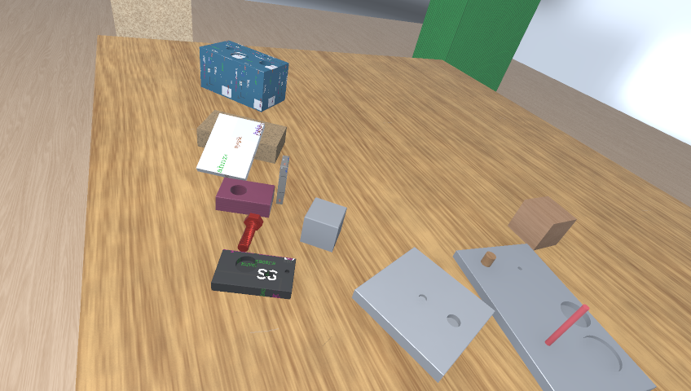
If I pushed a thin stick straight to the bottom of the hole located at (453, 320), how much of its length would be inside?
6 mm
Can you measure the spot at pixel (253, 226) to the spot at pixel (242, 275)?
69 mm
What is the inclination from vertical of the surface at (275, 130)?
90°
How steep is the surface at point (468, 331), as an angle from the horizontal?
0°
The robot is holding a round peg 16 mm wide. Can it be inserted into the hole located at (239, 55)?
yes
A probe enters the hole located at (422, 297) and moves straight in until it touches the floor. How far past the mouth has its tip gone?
3 mm
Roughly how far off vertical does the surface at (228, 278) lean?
90°
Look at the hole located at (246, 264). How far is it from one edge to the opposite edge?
22 mm
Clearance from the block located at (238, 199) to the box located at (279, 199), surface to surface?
4 mm
